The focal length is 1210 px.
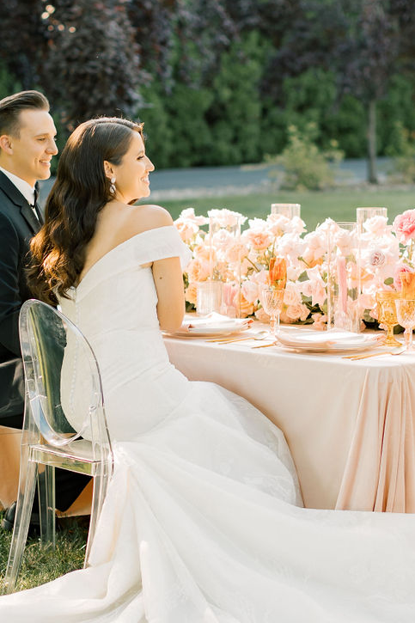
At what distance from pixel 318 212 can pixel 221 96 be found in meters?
7.23

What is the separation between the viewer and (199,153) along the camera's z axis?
2062 cm

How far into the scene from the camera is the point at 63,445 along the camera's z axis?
3852 mm

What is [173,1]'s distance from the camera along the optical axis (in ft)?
44.3

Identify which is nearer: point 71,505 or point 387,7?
point 71,505

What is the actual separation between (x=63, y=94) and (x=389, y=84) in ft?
23.2

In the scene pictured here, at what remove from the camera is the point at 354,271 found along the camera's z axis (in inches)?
173

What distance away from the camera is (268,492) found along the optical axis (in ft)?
12.7

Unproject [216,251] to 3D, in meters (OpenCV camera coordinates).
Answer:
(0.04, -0.24, 4.82)

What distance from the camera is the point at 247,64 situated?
20.5 meters

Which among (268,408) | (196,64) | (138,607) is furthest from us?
(196,64)

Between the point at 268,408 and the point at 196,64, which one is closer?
the point at 268,408

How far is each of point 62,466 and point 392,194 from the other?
12762 millimetres

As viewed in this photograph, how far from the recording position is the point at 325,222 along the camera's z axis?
447cm

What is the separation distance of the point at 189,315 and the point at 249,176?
14229 millimetres

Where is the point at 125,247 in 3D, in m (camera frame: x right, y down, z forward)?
(-0.27, -0.21, 4.01)

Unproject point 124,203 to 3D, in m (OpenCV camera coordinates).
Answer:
(-0.28, -0.36, 4.06)

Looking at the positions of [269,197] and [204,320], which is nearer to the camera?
[204,320]

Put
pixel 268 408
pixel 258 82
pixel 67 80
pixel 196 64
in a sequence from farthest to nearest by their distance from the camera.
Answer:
pixel 258 82 → pixel 196 64 → pixel 67 80 → pixel 268 408

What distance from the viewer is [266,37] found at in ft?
64.1

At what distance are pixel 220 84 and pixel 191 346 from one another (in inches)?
646

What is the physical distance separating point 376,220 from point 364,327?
415 mm

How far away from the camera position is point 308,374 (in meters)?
3.96
